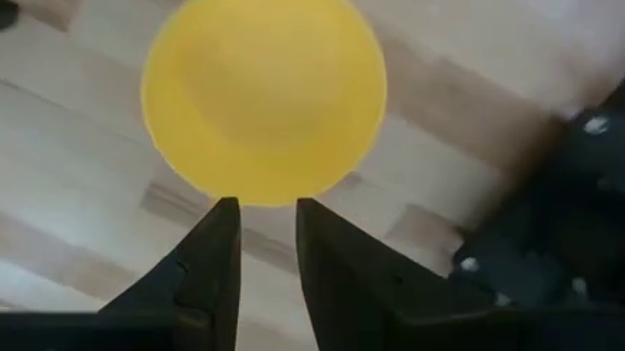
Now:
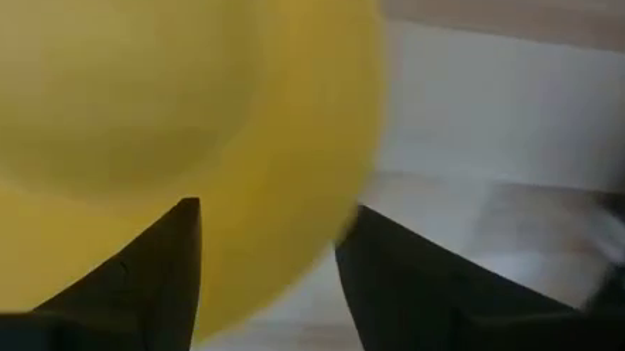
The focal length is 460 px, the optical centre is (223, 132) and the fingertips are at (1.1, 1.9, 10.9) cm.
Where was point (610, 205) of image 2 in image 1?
[457, 230]
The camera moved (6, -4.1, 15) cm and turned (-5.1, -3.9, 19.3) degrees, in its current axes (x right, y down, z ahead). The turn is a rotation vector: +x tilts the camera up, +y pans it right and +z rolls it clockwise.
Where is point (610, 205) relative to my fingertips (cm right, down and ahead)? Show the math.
In image 1: (457, 230)
Lens distortion: small
Corrected for the turn = (457, 230) rotated by (5.1, 3.9, -19.3) degrees = (509, 101)
Shift in y = 101 - 205 = -104 px
Pixels from centre = 101 - 132 = -31 px
Depth = (focal length * move down - pixels from centre * move ahead) / shift = (460 * (-4.1) - (-31) * 15) / (-104) = (-1886 - (-465)) / (-104) = -1421 / (-104) = 13.7 cm
Right of the camera ≈ 11.7 cm
Down from the camera ≈ 2.2 cm
From the fingertips = (right, down, depth) - fingertips = (11.7, 2.2, 13.7) - (1.1, 1.9, 10.9) = (10.6, 0.3, 2.8) cm
Would the fingertips close on that exact spot? no
